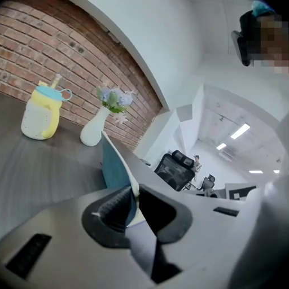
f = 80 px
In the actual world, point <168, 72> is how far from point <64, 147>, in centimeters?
107.1 cm.

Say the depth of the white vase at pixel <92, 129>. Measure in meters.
0.352 m.

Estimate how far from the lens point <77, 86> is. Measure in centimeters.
39.2 cm.

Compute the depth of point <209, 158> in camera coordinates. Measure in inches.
182.1 in.

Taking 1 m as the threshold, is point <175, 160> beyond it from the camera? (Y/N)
Y.

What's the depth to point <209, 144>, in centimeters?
491.7 cm.

